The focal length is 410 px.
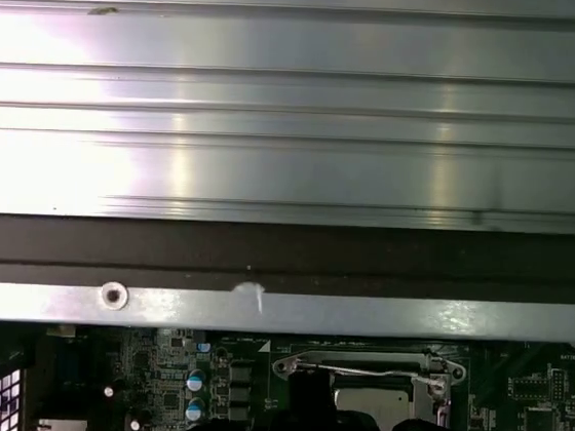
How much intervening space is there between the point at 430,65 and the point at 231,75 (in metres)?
0.122

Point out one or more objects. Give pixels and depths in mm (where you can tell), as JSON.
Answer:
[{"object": "case wall", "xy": [258, 305], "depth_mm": 69}, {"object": "wire lever", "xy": [354, 371]}]

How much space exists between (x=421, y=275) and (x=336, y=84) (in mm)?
202

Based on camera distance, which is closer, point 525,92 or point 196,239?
point 196,239

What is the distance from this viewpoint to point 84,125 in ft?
0.826

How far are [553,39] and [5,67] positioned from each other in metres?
0.341

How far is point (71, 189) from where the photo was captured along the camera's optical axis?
0.250 metres

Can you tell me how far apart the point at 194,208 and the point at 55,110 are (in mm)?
107

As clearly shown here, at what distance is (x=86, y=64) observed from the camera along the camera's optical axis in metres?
0.250

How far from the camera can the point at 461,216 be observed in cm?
25.0

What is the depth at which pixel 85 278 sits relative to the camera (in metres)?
0.068

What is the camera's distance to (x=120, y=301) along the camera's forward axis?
0.068m

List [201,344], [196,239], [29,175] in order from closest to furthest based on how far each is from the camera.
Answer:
1. [196,239]
2. [201,344]
3. [29,175]

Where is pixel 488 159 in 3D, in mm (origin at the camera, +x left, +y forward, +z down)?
(-123, 251, -34)

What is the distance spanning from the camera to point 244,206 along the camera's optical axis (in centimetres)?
25.6

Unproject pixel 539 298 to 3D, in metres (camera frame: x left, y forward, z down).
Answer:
(-0.043, 0.070, 0.014)

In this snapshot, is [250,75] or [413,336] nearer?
[413,336]

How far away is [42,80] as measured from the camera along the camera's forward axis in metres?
0.250
